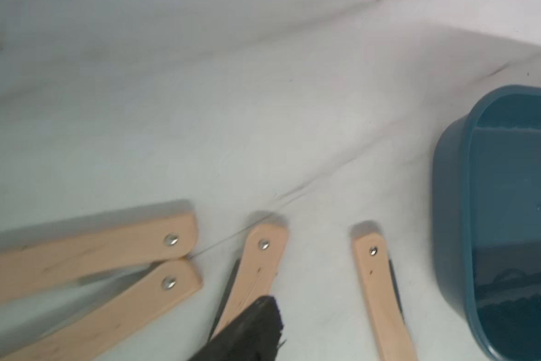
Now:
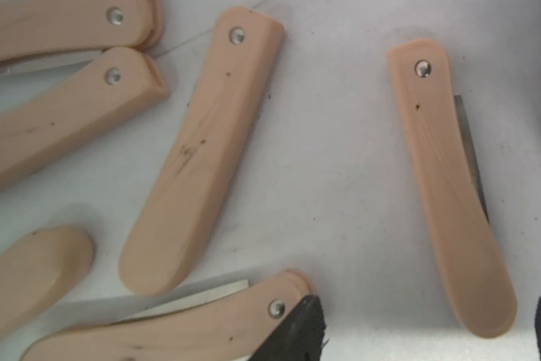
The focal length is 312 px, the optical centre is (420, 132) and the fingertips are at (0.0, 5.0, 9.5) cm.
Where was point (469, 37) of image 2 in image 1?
[392, 223]
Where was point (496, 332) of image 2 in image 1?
out of view
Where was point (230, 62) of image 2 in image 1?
[260, 262]
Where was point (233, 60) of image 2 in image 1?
[262, 260]
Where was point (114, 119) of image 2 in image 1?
[161, 311]
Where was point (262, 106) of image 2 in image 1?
[272, 281]
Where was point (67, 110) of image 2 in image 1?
[127, 313]
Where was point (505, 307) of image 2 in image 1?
out of view
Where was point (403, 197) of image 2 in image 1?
[359, 320]
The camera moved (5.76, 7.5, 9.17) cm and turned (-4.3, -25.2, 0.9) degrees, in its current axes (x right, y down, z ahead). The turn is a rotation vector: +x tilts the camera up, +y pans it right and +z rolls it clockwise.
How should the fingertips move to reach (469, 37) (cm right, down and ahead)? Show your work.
Same point in image 1: (392, 223)
Lens distortion: small, but non-square pixels can throw off triangulation
Depth by eye ≈ 11.3 cm
Right of the camera ≈ 1.8 cm
Down from the camera ≈ -3.2 cm
Offset = (right, down, depth) - fingertips = (1.8, -3.2, 11.3) - (0.0, 5.0, 9.5) = (1.8, -8.2, 1.8) cm
Is that point where the fingertips would close? no
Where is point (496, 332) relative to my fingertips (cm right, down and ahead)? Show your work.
Same point in image 1: out of view, so can't triangulate
Depth by eye ≈ 10.2 cm
Right of the camera ≈ 2.5 cm
Down from the camera ≈ 6.1 cm
Offset = (right, down, depth) - fingertips = (2.5, 6.1, 10.2) - (0.0, 5.0, 9.5) = (2.5, 1.1, 0.7) cm
Is that point where the fingertips would close? maybe
